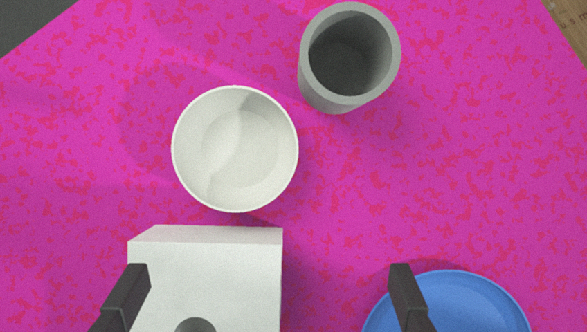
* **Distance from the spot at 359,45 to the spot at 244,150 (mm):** 109 mm
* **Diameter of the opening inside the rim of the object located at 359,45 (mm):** 46 mm
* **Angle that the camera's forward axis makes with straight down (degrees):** 3 degrees
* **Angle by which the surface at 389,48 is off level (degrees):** 88 degrees
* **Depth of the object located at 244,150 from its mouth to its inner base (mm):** 25 mm
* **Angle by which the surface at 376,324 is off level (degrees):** 17 degrees
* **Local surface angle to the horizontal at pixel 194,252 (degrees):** 0 degrees
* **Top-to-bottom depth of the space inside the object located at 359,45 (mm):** 61 mm
